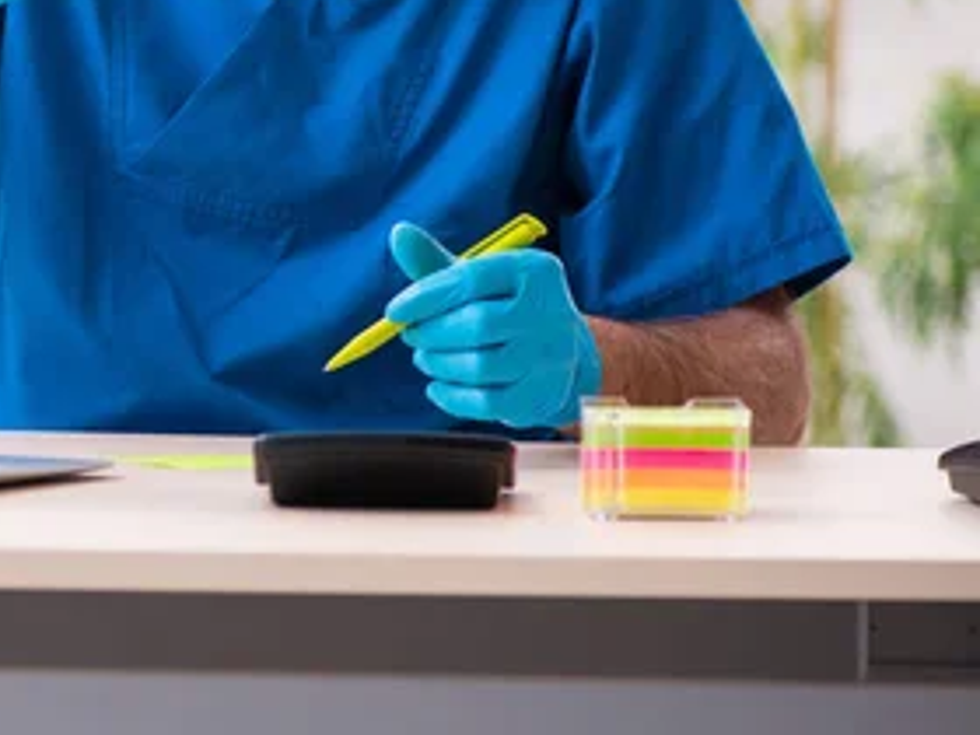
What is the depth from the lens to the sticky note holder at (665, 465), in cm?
326.0
